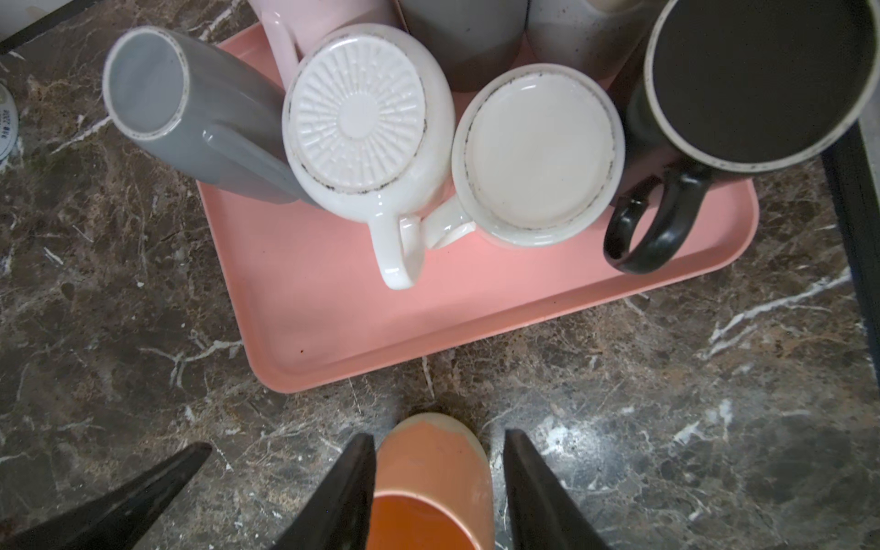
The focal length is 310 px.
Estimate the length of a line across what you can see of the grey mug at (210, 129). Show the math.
True size ≈ 6.9 cm
Edges: (188, 174), (244, 62)
Size in the image = sqrt((244 - 188)^2 + (174 - 62)^2) = 125 px
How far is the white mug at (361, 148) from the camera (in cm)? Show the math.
True size ≈ 8.9 cm
Edges: (282, 126), (448, 174)
Size in the image = sqrt((448 - 282)^2 + (174 - 126)^2) = 173 px
Distance from the camera = focal length * true size / size in the image = 310 * 8.9 / 173 = 15.9 cm
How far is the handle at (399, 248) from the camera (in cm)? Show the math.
True size ≈ 3.9 cm
Edges: (392, 214), (409, 287)
Size in the image = sqrt((409 - 392)^2 + (287 - 214)^2) = 75 px
Distance from the camera = focal length * true size / size in the image = 310 * 3.9 / 75 = 16.1 cm
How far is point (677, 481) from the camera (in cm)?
22.0
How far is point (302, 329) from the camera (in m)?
0.258
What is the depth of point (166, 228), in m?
0.279
